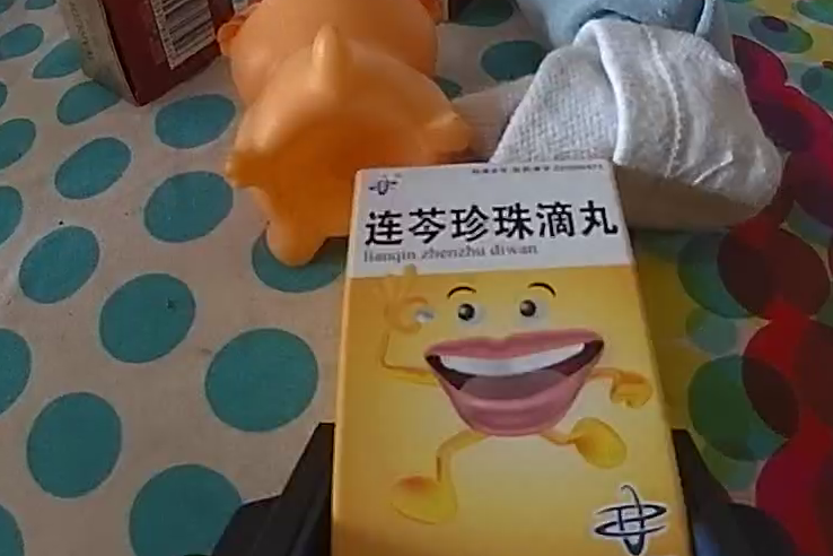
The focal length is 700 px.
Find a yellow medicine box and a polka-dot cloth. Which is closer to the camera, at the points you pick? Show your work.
Yellow medicine box: at (502, 393), depth ≈ 10.4 cm
Polka-dot cloth: at (62, 382), depth ≈ 13.3 cm
Comparison: 10.4 < 13.3
Closer to the camera: yellow medicine box
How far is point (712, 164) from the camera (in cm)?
14.0
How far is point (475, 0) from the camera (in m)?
0.23
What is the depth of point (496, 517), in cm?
9.2
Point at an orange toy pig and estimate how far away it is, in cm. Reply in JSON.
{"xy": [333, 88], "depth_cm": 12.7}
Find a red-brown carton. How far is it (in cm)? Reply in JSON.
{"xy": [141, 9], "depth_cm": 17.4}
